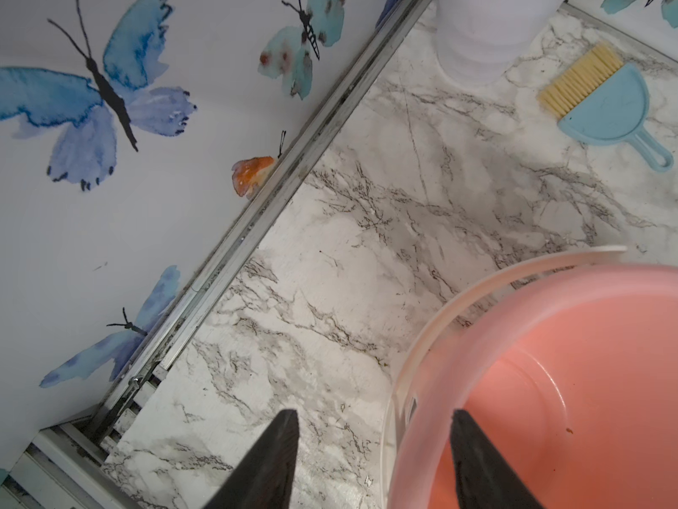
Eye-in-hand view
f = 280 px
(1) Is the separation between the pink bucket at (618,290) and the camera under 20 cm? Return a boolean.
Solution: True
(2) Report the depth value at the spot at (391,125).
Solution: 33.3 cm
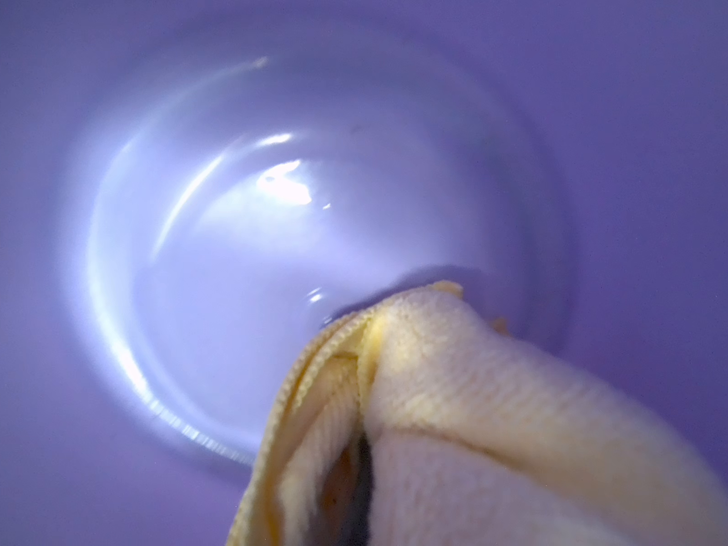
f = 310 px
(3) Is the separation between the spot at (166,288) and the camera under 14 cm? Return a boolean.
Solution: True
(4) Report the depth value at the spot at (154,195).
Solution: 10.5 cm
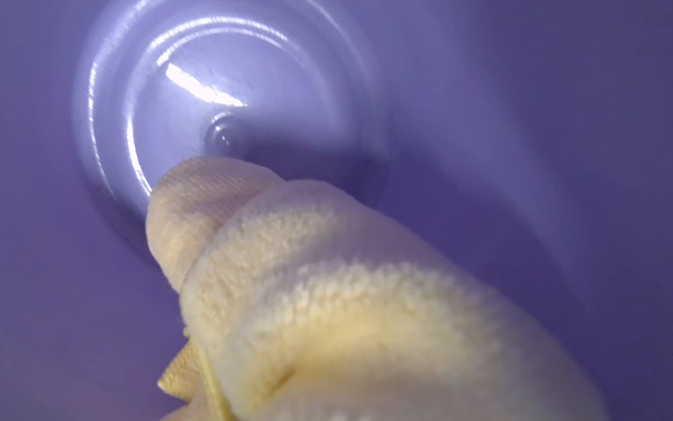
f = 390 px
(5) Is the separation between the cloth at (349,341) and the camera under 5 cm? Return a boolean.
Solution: False
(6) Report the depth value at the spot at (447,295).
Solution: 7.0 cm
